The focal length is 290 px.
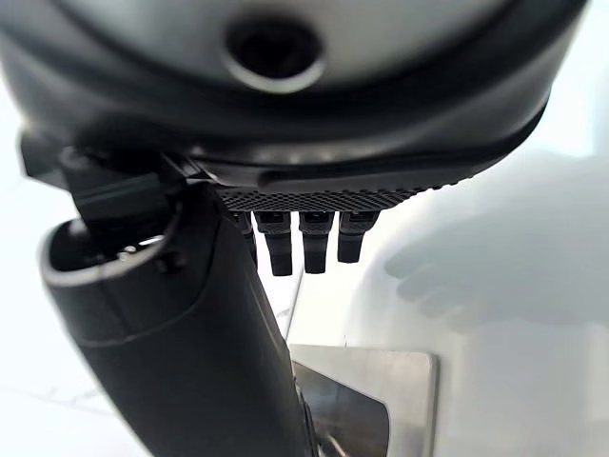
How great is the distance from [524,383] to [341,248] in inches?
4.14

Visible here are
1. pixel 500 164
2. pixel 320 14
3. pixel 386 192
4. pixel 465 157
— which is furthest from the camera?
pixel 500 164

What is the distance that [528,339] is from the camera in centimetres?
8.1

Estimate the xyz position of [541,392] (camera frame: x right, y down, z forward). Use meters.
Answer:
(0.060, 0.039, 0.072)

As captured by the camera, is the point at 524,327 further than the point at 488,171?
No

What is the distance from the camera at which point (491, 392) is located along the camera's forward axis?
0.09 metres

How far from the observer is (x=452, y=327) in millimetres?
119

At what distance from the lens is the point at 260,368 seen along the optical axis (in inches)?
2.52

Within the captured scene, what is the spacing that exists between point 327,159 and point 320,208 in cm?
3.6

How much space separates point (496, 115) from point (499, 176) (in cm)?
7.6

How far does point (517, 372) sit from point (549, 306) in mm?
21

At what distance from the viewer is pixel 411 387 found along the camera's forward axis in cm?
11.6

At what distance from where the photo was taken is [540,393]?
0.07 m

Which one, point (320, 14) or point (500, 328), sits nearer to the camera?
point (320, 14)

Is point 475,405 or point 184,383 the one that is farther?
point 475,405

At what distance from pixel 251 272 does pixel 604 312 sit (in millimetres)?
78

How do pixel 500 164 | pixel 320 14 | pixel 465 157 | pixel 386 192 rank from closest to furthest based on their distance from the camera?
pixel 320 14 < pixel 465 157 < pixel 386 192 < pixel 500 164

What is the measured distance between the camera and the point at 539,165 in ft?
0.30

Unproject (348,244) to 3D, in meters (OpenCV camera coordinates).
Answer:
(0.026, 0.003, 0.164)

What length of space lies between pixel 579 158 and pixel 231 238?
9.4cm

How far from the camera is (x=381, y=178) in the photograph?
0.06m

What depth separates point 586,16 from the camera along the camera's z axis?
8.4cm

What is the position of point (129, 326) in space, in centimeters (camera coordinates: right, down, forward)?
(-2.9, 1.5, 4.8)
